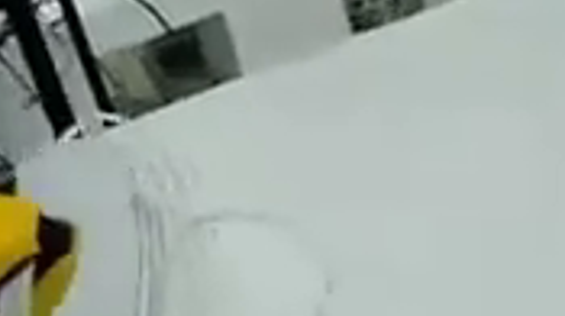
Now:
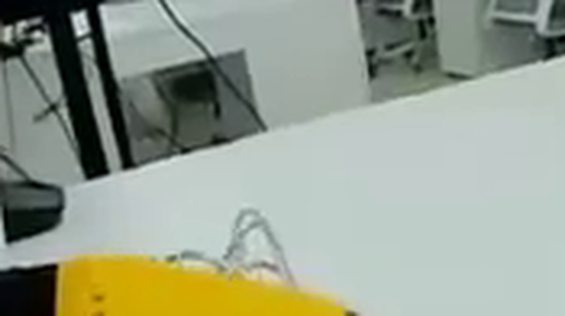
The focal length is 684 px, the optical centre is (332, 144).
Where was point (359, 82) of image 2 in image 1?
[340, 32]
